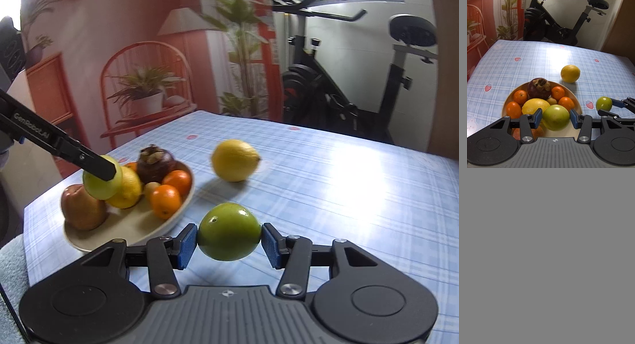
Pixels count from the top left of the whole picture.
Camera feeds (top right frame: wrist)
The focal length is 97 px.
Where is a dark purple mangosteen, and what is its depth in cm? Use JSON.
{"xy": [539, 89], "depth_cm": 21.6}
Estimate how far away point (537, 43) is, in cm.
43.8
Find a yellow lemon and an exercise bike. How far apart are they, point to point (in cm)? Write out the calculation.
Yellow lemon: pixel (535, 105), depth ≈ 18.9 cm
Exercise bike: pixel (557, 25), depth ≈ 74.1 cm
Offset in the image plane ≈ 59.3 cm
Depth offset = 74.1 - 18.9 = 55.2 cm
Total distance = √(offset in the image plane² + depth offset²) = √(59.3² + 55.2²) = 81.0 cm
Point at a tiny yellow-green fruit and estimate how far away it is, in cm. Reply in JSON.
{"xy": [552, 100], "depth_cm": 23.5}
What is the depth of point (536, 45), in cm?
42.5
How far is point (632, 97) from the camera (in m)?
0.319
